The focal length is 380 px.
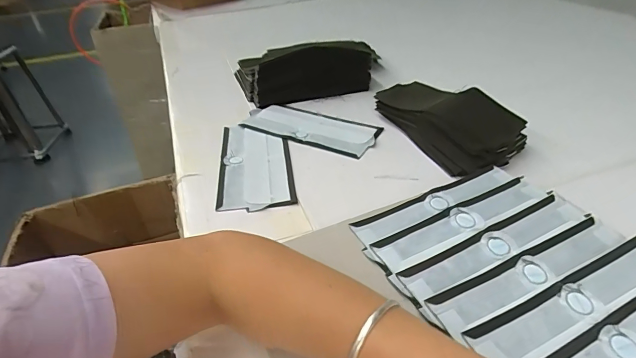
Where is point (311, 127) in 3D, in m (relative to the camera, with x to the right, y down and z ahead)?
(-0.011, -0.089, 0.652)

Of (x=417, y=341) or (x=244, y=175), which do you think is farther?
(x=244, y=175)

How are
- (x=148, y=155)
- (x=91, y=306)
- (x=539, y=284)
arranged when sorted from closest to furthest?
(x=91, y=306), (x=539, y=284), (x=148, y=155)

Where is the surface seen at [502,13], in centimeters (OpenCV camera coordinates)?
(80.6, -72.3, 165.9)

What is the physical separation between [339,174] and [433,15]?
1.280m

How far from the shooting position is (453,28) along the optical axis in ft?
5.524

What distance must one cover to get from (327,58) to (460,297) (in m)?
0.500

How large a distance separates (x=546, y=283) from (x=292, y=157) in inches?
14.38

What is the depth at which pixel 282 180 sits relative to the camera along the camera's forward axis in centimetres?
53.4

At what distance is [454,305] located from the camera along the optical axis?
1.135 ft

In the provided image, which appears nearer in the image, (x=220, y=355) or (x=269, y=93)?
(x=220, y=355)

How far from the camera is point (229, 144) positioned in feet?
2.002

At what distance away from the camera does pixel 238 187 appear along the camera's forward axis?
0.528 meters

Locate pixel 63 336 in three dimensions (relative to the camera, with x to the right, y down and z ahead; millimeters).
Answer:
(-137, 85, 205)

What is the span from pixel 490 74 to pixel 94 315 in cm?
202.4

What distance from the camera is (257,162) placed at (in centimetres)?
57.5

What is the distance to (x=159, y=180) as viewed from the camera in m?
0.621

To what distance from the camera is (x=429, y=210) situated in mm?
449

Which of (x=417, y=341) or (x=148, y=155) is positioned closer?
(x=417, y=341)

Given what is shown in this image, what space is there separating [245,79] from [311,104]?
13.6 cm

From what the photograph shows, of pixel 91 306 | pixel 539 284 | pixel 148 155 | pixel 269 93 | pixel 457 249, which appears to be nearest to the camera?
pixel 91 306

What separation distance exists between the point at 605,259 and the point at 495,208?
112 mm

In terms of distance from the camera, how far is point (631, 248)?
0.382 m
